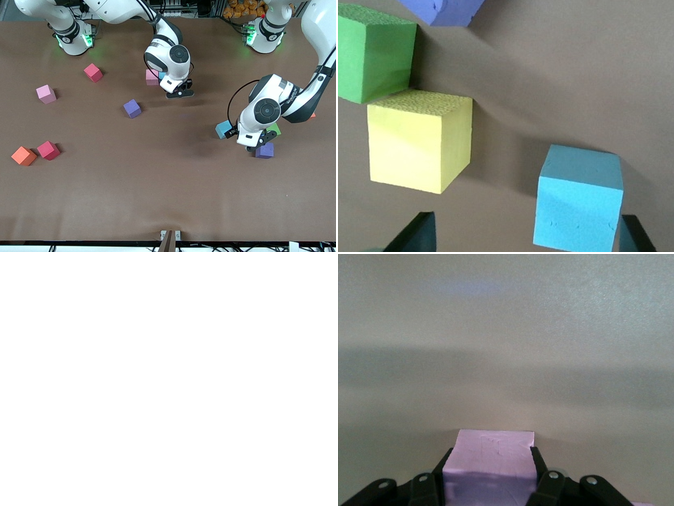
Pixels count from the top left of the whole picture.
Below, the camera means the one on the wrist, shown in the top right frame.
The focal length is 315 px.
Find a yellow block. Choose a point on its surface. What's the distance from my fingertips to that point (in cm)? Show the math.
Where the fingertips would meet: pixel (528, 230), depth ≈ 16.4 cm
Yellow block: pixel (420, 141), depth ≈ 23.1 cm
Ahead = object depth - fingertip depth = 23.1 - 16.4 = 6.7 cm
Right of the fingertips ≈ -8.3 cm
Down from the fingertips ≈ -4.1 cm
Distance = sqrt(ahead^2 + right^2 + down^2) = sqrt(6.7^2 + (-8.3)^2 + (-4.1)^2) = 11.4 cm
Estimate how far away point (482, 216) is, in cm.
31.1
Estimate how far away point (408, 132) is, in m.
0.23
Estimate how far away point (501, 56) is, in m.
0.26
